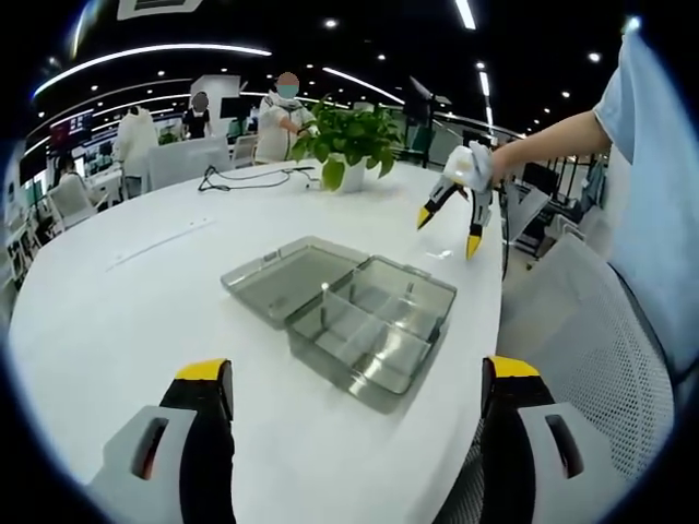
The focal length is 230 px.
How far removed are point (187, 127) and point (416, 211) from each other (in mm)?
3857

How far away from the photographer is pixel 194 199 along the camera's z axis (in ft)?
1.92

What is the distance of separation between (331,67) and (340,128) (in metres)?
4.93

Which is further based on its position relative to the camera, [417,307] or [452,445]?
[417,307]

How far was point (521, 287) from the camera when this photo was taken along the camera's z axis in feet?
1.01

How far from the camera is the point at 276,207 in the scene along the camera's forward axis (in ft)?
1.82

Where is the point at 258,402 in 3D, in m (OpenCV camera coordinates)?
(-0.083, 0.122, 0.158)

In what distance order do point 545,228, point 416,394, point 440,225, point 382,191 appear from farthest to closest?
point 545,228, point 382,191, point 440,225, point 416,394

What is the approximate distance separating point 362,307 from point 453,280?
0.18 m

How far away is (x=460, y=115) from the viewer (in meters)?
4.30

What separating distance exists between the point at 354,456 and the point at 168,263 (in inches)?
15.28

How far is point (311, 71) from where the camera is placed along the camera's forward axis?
3951mm

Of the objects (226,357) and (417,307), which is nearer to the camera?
(226,357)

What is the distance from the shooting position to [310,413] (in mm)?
159

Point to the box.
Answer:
[377, 329]

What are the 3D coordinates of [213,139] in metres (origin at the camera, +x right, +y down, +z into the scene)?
(-0.732, -0.631, 0.907)

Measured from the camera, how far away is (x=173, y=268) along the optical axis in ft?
0.96

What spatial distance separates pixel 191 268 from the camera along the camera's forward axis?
0.30m
